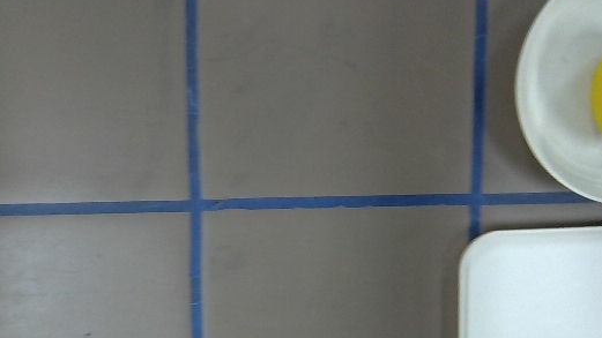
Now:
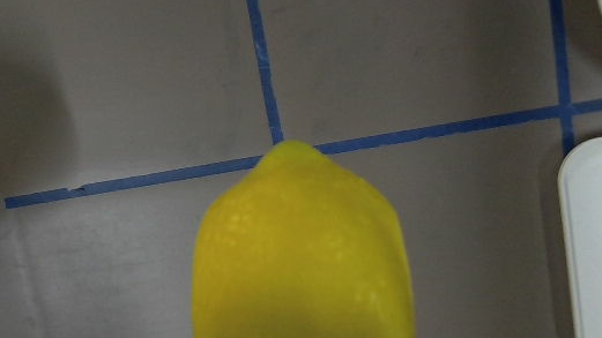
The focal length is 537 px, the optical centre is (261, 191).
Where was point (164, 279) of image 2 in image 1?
[54, 315]
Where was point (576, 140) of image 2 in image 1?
[481, 229]
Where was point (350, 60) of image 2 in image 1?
[277, 120]
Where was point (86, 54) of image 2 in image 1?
[9, 70]
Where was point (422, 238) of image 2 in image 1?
[326, 306]
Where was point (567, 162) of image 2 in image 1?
[471, 249]
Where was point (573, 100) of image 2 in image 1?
[484, 191]
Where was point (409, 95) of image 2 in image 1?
[330, 162]
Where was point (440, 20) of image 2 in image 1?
[368, 95]
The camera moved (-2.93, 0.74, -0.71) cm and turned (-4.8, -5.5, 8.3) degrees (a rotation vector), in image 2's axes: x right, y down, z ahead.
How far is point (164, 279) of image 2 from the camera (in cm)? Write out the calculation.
Same point in image 1: (54, 315)
Lens distortion: small
Without the rotation = (54, 315) rotated by (4.8, 5.5, -8.3) degrees = (130, 289)
Shift in x = 130 - 164 = -34 px
Pixels from centre = 130 - 261 = -131 px
Depth = (focal length * move right - pixels from centre * move ahead) / shift = (537 * (-2.93) - (-131) * (-0.71)) / (-34) = (-1573.41 - 93.01) / (-34) = -1666.42 / (-34) = 49.0 cm
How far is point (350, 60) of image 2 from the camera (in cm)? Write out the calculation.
Same point in image 1: (277, 120)
Lens distortion: small
Without the rotation = (277, 120) rotated by (4.8, 5.5, -8.3) degrees = (315, 68)
Shift in x = 315 - 350 = -35 px
Pixels from centre = 315 - 261 = 54 px
Depth = (focal length * move right - pixels from centre * move ahead) / shift = (537 * (-2.93) - 54 * (-0.71)) / (-35) = (-1573.41 - (-38.34)) / (-35) = -1535.07 / (-35) = 43.9 cm
